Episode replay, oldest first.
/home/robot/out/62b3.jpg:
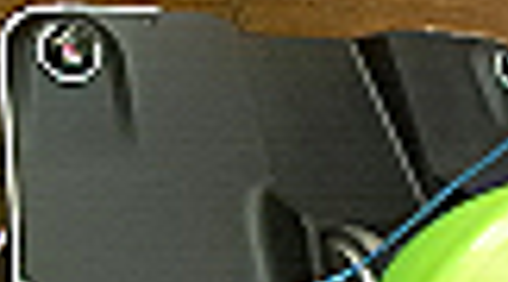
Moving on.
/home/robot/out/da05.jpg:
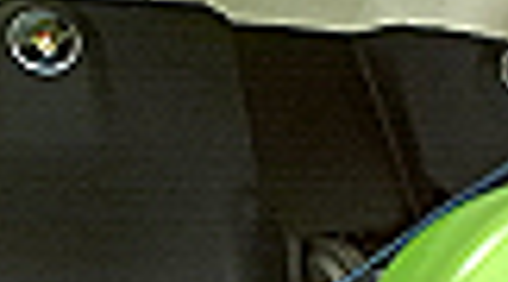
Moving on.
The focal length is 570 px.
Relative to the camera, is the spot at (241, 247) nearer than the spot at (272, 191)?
Yes.
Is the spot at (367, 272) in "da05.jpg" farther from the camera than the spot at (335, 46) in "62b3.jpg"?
No.
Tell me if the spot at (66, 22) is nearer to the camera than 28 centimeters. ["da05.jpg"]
No.
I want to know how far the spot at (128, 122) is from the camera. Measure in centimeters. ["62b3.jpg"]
Approximately 50.3 centimeters.
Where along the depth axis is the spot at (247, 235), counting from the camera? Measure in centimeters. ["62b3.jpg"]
Approximately 49.0 centimeters.
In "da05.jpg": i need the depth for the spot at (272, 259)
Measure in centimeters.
Approximately 44.5 centimeters.
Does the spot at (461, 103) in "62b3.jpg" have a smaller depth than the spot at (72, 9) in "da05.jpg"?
No.
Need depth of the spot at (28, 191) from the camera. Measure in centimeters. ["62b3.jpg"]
Approximately 44.6 centimeters.
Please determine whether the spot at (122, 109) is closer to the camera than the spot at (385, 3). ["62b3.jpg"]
Yes.
